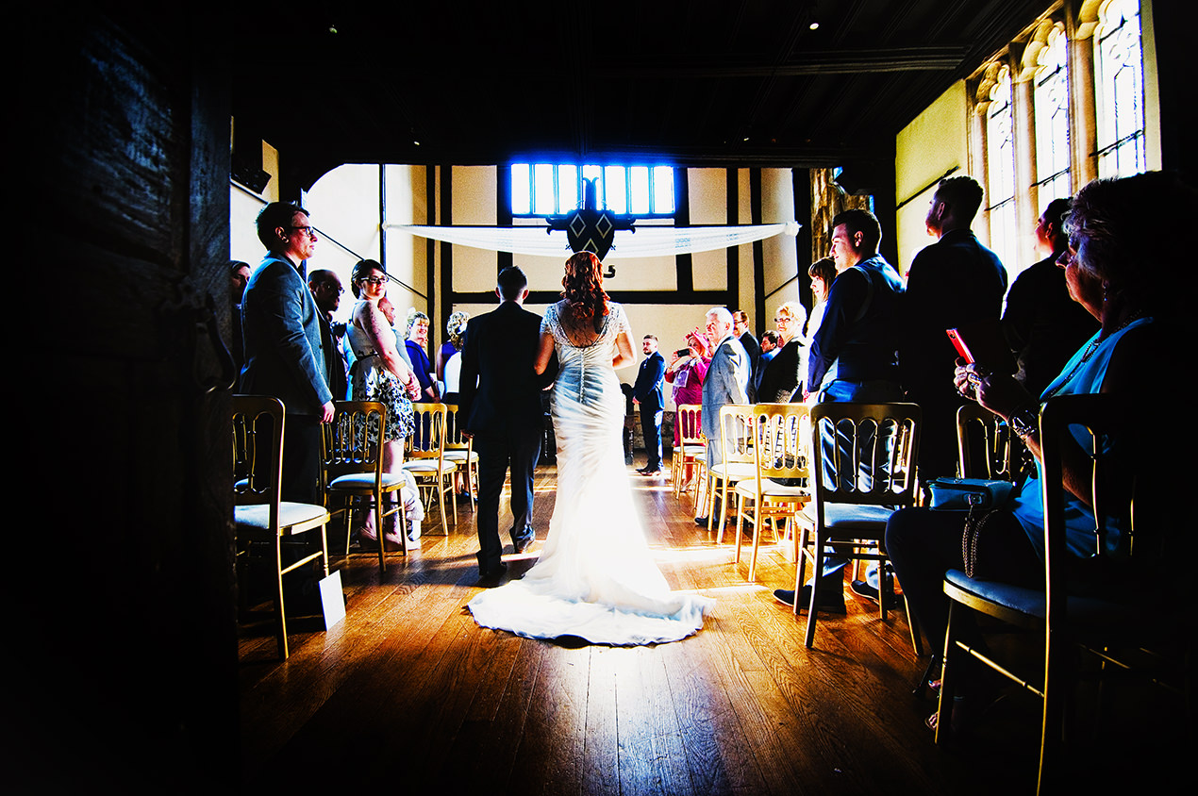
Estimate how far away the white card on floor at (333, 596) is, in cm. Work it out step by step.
Endpoints: (329, 574), (335, 624)
Actual size ~ 21.8 cm
Apparent size = sqrt((335 - 329)**2 + (624 - 574)**2) = 50 px
Focal length ~ 610 px
Depth = focal length * actual size / apparent size = 610 * 21.8 / 50 = 266.0 cm
